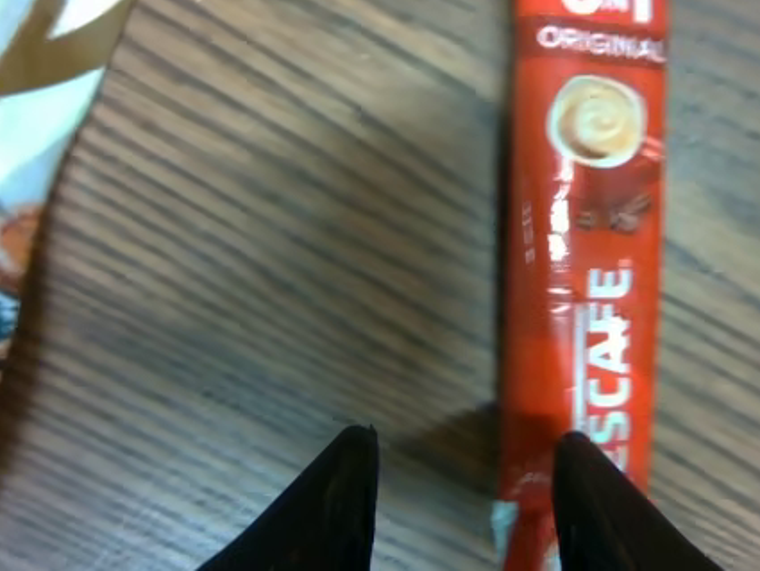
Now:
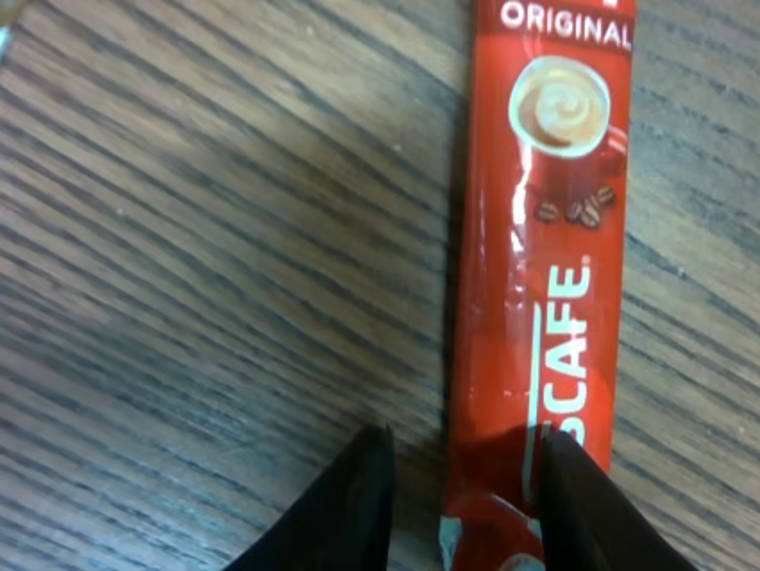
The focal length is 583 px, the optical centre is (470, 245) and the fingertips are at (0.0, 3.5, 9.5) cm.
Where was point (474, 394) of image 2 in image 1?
[522, 389]
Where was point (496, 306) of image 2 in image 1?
[540, 307]
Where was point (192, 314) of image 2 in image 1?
[265, 319]
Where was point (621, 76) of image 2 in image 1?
[655, 89]
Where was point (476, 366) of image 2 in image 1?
[523, 362]
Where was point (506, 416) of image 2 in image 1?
[553, 409]
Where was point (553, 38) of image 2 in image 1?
[589, 57]
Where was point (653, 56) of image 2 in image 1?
[686, 68]
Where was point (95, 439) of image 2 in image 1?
[185, 431]
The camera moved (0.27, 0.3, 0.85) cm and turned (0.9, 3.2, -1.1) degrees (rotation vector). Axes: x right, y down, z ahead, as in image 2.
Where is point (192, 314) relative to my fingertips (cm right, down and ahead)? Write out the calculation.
Match in image 1: (265, 319)
Lens distortion: small
Corrected for the turn = (265, 319) rotated by (-0.9, -3.2, 1.1) degrees = (226, 326)
Disparity in x = 226 − 192 = 34 px
Pixels from centre = 226 − 470 = -244 px
Depth = (focal length × move right − pixels from centre × move ahead) / disparity = (583 × 0.27 − (-244) × 0.85) / 34 = (157.41 − (-207.4)) / 34 = 364.81 / 34 = 10.7 cm
Right of the camera = (x − centre x) × depth / focal length = (192 − 470) × 10.7 / 583 = -5.1 cm
Down from the camera = (y − centre y) × depth / focal length = (314 − 245) × 10.7 / 583 = 1.3 cm
Offset = (right, down, depth) − fingertips = (-5.1, 1.3, 10.7) − (0.0, 3.5, 9.5) = (-5.1, -2.2, 1.2) cm
Would the fingertips close on that exact spot? no
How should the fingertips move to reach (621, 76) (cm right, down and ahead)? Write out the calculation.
Match in image 1: (655, 89)
Lens distortion: small
Corrected for the turn = (655, 89) rotated by (-0.9, -3.2, 1.1) degrees = (622, 104)
Disparity in y = 104 − 76 = 28 px
Pixels from centre = 104 − 245 = -141 px
Depth = (focal length × move down − pixels from centre × move ahead) / disparity = (583 × 0.3 − (-141) × 0.85) / 28 = (174.9 − (-119.85)) / 28 = 294.75 / 28 = 10.5 cm
Right of the camera = (x − centre x) × depth / focal length = (621 − 470) × 10.5 / 583 = 2.7 cm
Down from the camera = (y − centre y) × depth / focal length = (76 − 245) × 10.5 / 583 = -3.0 cm
Offset = (right, down, depth) − fingertips = (2.7, -3.0, 10.5) − (0.0, 3.5, 9.5) = (2.7, -6.5, 1.0) cm
Would the fingertips close on that exact spot? no
